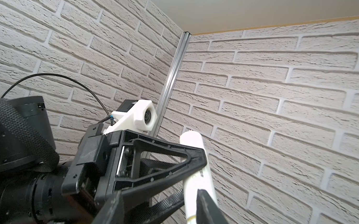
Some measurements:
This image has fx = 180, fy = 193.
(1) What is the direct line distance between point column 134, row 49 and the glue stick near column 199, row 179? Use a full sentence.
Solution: Between point column 134, row 49 and the glue stick near column 199, row 179, the distance is 702 millimetres.
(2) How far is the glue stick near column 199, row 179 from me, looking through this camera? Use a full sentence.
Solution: The glue stick near column 199, row 179 is at a depth of 149 millimetres.
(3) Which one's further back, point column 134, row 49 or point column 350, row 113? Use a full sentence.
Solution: Comparing point column 350, row 113 and point column 134, row 49, the more distant object is point column 134, row 49.
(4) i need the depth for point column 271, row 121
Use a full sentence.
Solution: Point column 271, row 121 sits 600 millimetres from the camera.
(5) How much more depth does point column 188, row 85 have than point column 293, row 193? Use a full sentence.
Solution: The depth of point column 188, row 85 exceeds that of point column 293, row 193 by 335 millimetres.
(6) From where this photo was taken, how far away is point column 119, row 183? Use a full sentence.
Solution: The camera's distance to point column 119, row 183 comes out to 140 millimetres.
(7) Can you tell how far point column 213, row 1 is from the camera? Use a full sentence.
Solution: The distance from the camera to point column 213, row 1 is 629 millimetres.
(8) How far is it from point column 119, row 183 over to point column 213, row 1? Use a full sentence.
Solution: distance from point column 119, row 183 to point column 213, row 1 is roughly 670 millimetres
